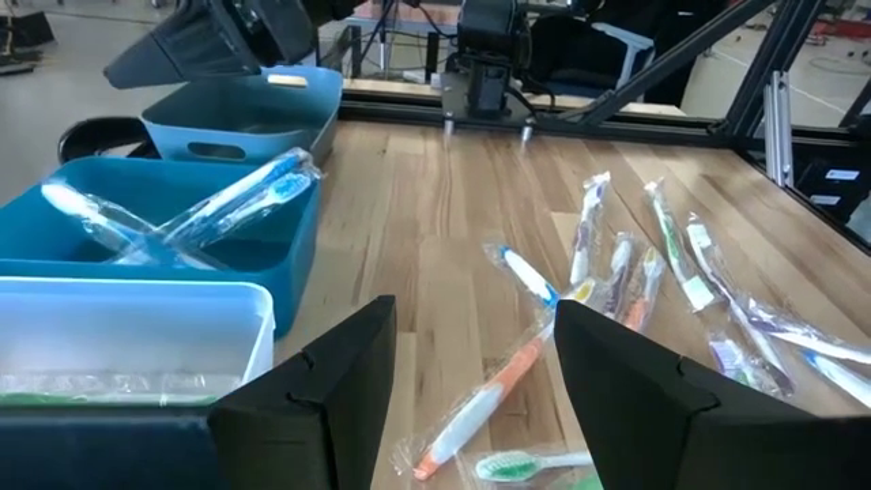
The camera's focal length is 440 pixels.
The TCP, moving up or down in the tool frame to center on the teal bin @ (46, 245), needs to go 4cm down.
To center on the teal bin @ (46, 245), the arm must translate left.
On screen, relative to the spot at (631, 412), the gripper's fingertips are higher.
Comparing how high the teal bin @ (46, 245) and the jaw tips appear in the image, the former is higher.
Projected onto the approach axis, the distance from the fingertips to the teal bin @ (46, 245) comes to 18cm.
